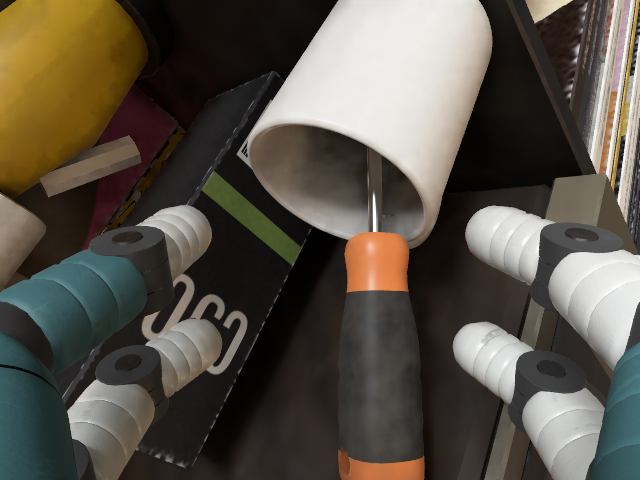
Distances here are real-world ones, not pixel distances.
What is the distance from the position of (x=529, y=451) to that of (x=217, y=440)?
0.595 ft

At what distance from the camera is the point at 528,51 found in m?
0.206

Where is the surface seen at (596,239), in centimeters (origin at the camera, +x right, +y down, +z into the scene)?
(5.9, 0.0, 9.9)

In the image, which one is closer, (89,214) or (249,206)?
(249,206)

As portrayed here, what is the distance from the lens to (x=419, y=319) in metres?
0.248

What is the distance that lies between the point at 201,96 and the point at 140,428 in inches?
11.02

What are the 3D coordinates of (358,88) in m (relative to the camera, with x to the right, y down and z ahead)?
(0.013, -0.051, 0.157)

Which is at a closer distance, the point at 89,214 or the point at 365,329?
the point at 365,329

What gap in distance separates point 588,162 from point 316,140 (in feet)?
0.500

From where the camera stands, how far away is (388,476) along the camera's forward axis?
0.540 ft

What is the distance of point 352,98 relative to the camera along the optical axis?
15.5 cm

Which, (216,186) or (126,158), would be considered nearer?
(216,186)

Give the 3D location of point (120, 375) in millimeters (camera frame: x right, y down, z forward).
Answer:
(-51, 34, 118)

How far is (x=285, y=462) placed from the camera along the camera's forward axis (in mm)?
248

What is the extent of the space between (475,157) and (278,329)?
0.168m

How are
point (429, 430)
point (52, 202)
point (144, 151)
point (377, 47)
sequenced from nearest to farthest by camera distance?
1. point (377, 47)
2. point (429, 430)
3. point (52, 202)
4. point (144, 151)

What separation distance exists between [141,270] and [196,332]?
4.1 cm

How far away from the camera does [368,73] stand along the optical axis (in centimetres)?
16.0

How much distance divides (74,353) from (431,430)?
6.63 inches

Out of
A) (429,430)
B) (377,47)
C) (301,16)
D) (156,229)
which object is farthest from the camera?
(301,16)

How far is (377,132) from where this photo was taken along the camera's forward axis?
0.151m

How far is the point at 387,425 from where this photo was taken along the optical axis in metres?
0.167

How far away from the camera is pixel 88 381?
8.23 inches
